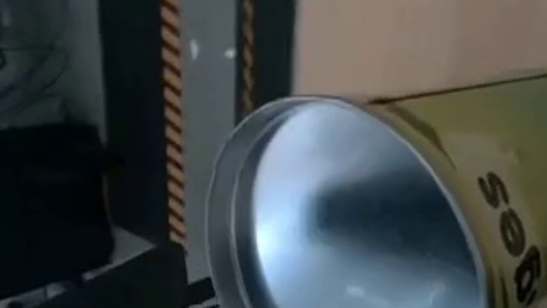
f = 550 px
How far must the end effector travel sideways and vertically to aim directly at the can?
Centering the claw on the can means moving it 0.001 metres right and 0.015 metres up.
